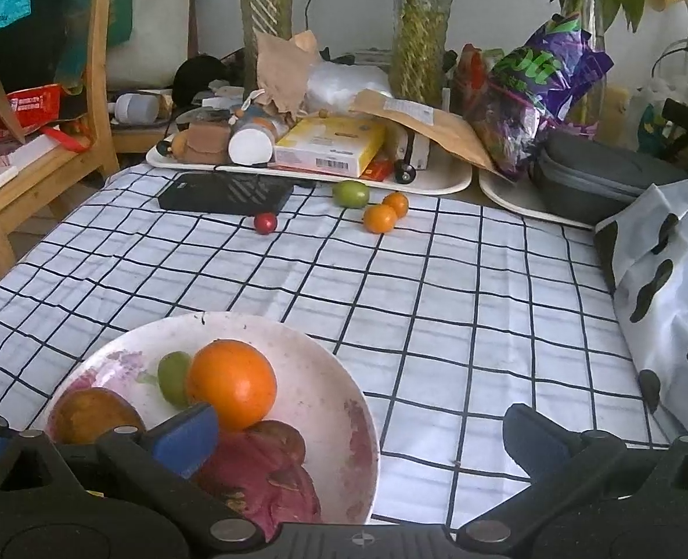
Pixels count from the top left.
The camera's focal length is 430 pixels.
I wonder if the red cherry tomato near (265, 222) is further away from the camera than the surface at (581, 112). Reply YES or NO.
NO
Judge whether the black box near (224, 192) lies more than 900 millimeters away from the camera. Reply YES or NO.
NO
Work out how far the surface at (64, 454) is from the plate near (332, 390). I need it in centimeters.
18.1
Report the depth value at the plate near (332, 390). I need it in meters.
0.247
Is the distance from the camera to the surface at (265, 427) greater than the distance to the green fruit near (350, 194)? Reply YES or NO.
NO
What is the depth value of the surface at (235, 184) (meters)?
0.467
